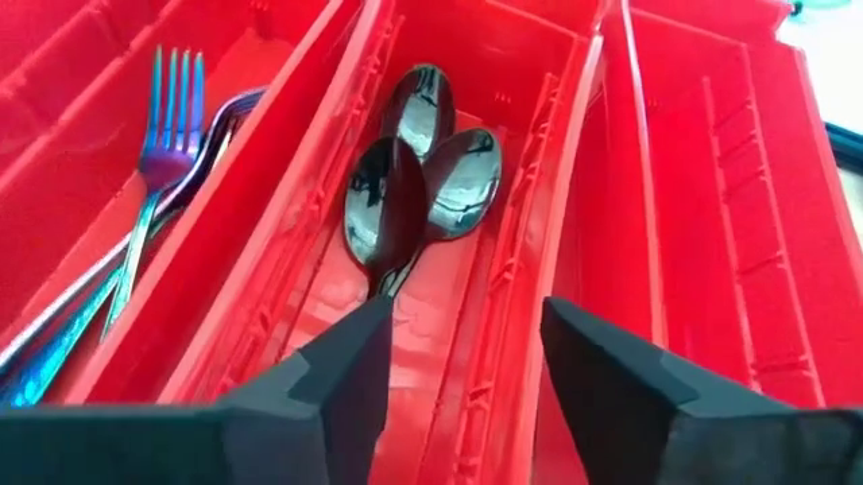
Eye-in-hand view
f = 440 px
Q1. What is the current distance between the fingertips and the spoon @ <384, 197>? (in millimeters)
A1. 108

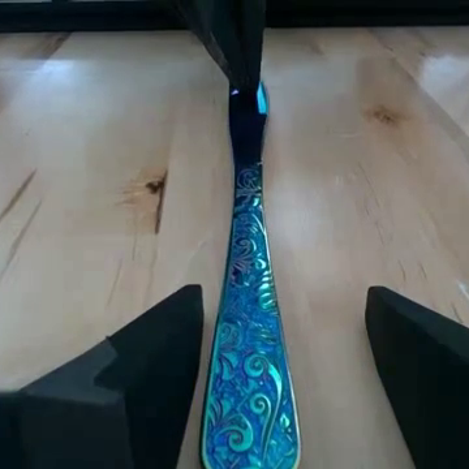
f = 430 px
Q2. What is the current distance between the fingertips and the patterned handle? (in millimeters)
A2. 33

